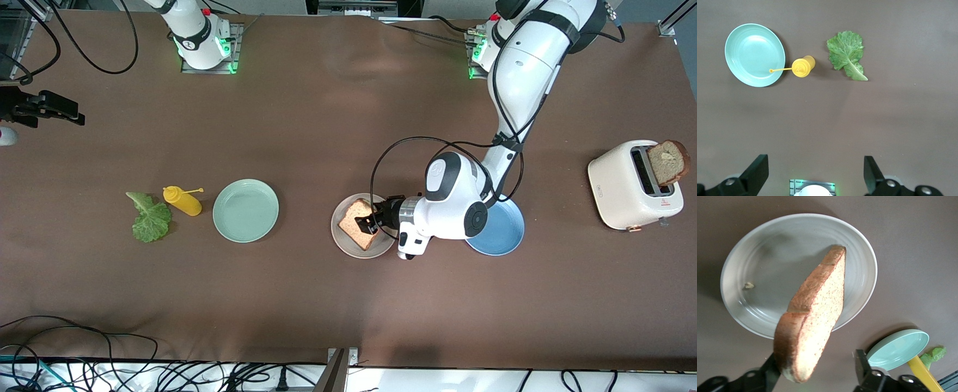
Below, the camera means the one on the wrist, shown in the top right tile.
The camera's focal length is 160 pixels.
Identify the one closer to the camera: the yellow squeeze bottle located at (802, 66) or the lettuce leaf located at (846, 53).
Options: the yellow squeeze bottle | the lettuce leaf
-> the yellow squeeze bottle
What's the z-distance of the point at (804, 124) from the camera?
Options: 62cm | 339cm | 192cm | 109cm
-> 62cm
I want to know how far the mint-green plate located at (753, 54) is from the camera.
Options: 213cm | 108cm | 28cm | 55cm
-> 55cm
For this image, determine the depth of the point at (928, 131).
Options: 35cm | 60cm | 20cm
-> 60cm
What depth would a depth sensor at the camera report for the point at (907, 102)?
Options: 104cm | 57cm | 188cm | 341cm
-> 57cm
